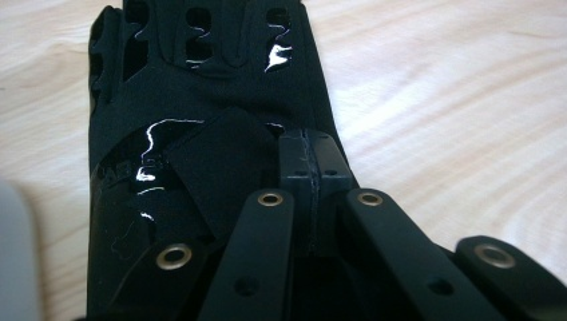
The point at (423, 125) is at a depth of 12 centimetres.
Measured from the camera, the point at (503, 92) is 13 centimetres away.
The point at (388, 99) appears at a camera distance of 13 centimetres.
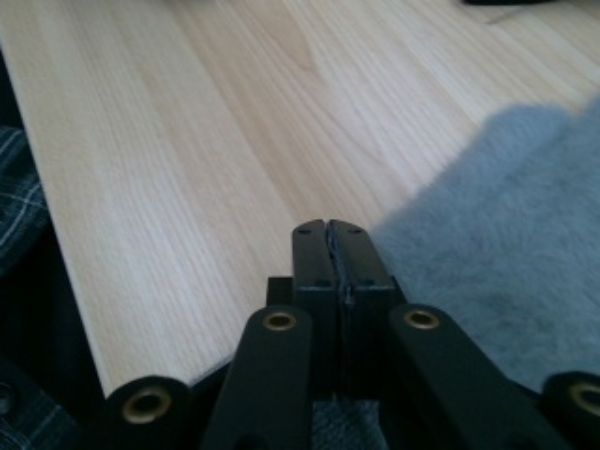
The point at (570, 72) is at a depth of 16 centimetres.
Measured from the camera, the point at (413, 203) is 14 centimetres away.
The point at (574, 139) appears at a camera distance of 14 centimetres.
